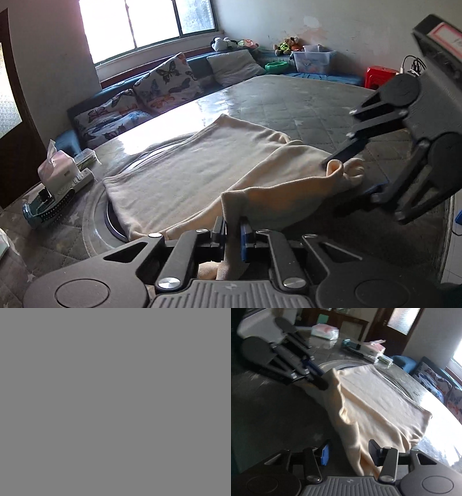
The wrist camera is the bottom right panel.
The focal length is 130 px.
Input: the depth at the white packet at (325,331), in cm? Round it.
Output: Approx. 56 centimeters.
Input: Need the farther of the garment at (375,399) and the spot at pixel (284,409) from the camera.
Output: The garment at (375,399).
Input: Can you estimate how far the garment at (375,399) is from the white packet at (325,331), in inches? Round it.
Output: Approx. 19 inches.
